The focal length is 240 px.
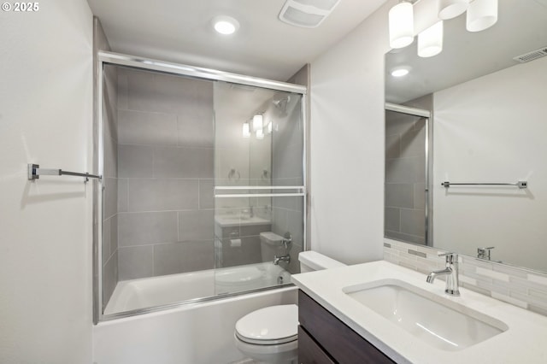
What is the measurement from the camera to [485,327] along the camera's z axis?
32.4 inches

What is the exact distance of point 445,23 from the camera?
45.4 inches

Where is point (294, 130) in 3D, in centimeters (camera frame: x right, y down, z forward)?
(20, -48, 224)

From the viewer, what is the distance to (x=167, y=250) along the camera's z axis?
245cm

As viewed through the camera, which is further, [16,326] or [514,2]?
[514,2]

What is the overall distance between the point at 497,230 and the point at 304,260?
1.17m

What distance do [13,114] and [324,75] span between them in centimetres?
192

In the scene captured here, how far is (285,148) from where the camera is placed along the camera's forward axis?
7.16 feet

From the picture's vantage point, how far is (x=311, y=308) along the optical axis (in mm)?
1025

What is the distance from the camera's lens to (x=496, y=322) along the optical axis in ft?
2.63

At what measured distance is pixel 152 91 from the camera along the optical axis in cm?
241

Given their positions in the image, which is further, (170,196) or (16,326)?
(170,196)

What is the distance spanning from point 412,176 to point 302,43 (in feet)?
4.33

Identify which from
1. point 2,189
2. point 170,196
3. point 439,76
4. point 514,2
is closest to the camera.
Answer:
point 2,189

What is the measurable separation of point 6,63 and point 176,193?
1861mm

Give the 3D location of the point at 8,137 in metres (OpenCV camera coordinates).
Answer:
(-0.80, -0.13, 0.72)

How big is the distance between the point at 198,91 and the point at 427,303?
103 inches

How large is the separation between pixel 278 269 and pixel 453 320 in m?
1.41

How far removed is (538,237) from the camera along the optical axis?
2.85ft

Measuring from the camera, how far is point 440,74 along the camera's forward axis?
3.96ft

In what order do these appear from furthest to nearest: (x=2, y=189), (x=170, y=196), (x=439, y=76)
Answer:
(x=170, y=196)
(x=439, y=76)
(x=2, y=189)

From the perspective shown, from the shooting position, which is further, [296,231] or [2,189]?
[296,231]

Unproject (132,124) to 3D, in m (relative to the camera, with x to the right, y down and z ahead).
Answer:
(-1.37, -0.56, 2.34)
